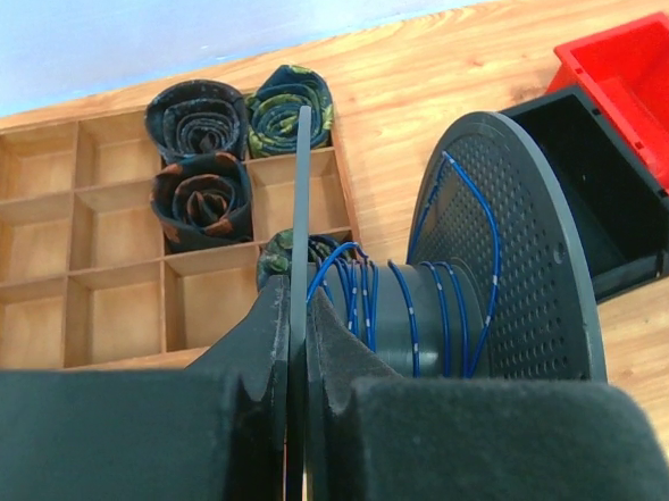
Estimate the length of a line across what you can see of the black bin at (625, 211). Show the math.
Physical size ≈ 18.2 cm
Edges: (556, 92), (651, 281)
Apparent size = √((651 − 556)² + (281 − 92)²) = 212 px
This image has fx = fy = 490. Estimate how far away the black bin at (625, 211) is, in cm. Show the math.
Distance from the camera = focal length × physical size ÷ apparent size = 490 × 18.2 ÷ 212 = 42.1 cm
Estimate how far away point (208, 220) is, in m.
0.44
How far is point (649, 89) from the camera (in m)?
0.50
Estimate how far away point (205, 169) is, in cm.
44.6
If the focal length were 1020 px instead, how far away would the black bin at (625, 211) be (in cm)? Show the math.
Distance from the camera = focal length × physical size ÷ apparent size = 1020 × 18.2 ÷ 212 = 87.6 cm
